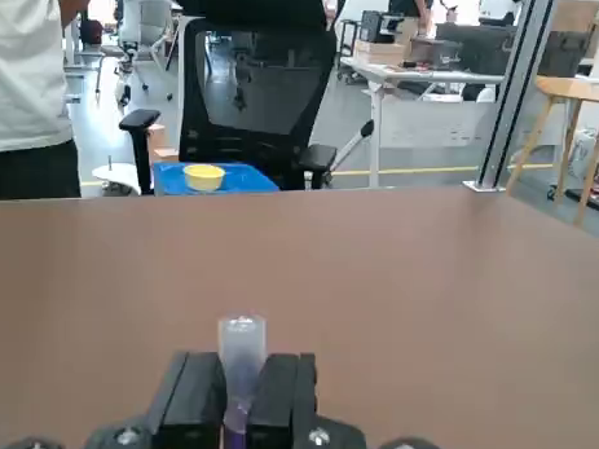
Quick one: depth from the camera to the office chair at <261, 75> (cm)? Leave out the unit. 156
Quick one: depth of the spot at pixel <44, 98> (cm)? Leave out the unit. 99
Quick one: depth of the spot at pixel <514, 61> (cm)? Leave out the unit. 91
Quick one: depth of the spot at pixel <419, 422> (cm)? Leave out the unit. 44
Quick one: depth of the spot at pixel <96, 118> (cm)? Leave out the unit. 365
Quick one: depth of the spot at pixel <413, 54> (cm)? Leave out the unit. 266
